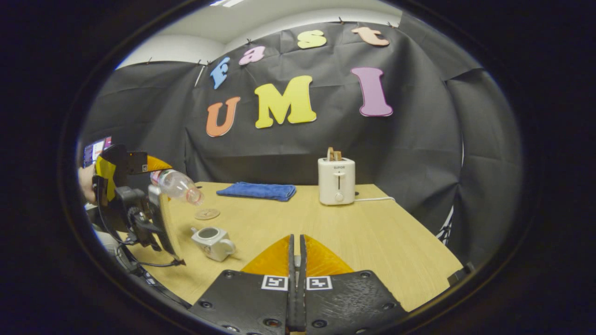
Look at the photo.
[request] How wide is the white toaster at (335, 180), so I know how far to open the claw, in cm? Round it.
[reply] 11
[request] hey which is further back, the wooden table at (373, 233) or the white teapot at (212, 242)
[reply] wooden table
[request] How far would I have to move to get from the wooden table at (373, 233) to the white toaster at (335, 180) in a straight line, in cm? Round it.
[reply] 22
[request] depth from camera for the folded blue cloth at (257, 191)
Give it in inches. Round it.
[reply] 24
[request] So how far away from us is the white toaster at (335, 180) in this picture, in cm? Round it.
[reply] 44
